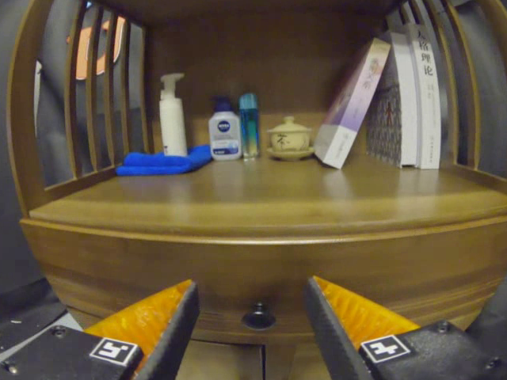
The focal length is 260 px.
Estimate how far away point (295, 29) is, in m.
0.43
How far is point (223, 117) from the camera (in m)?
0.47
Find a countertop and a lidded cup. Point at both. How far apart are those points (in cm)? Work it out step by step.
Countertop: at (283, 197), depth ≈ 24.1 cm
Lidded cup: at (289, 136), depth ≈ 42.2 cm
Gap across the image ≈ 11.0 cm
Depth gap = 42.2 - 24.1 = 18.1 cm
Total distance = √(gap across the image² + depth gap²) = √(11.0² + 18.1²) = 21.2 cm
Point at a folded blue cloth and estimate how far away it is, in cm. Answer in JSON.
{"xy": [162, 163], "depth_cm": 38.7}
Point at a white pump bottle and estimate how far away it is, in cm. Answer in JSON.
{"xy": [172, 114], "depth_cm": 43.9}
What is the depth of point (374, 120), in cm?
42.7
